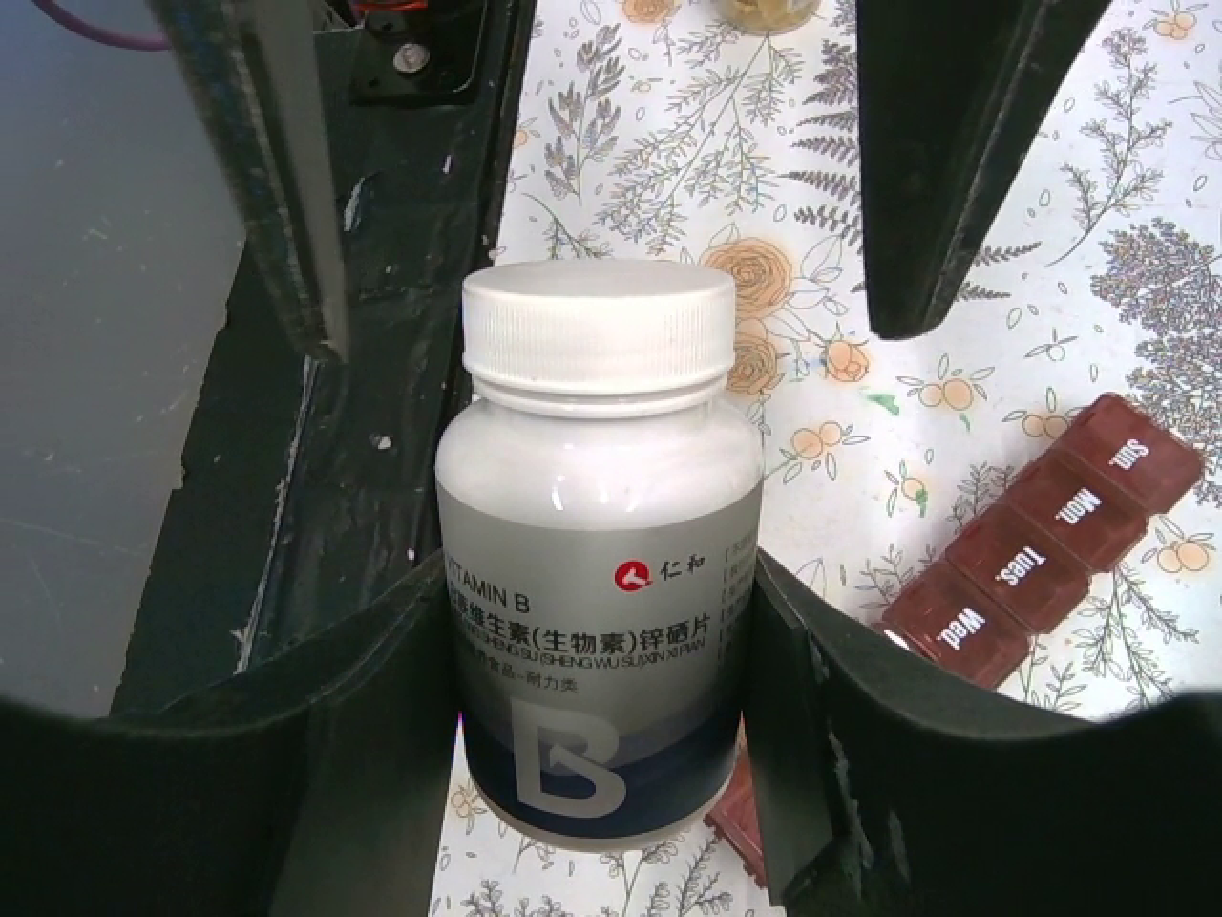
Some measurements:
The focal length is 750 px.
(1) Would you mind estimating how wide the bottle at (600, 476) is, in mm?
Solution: Side to side, the width of the bottle at (600, 476) is about 46 mm.
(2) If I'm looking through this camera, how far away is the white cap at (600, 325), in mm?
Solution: The white cap at (600, 325) lies at roughly 92 mm from the camera.
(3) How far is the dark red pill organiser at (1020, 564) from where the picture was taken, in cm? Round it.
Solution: The distance from the camera to the dark red pill organiser at (1020, 564) is 24 cm.
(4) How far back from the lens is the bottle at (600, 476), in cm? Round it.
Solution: In this image, the depth of the bottle at (600, 476) is roughly 10 cm.
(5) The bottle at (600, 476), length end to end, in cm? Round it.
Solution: Physically, the bottle at (600, 476) is about 9 cm in length.
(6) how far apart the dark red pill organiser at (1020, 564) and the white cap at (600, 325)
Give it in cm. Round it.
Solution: The Euclidean distance from the dark red pill organiser at (1020, 564) to the white cap at (600, 325) measures 21 cm.
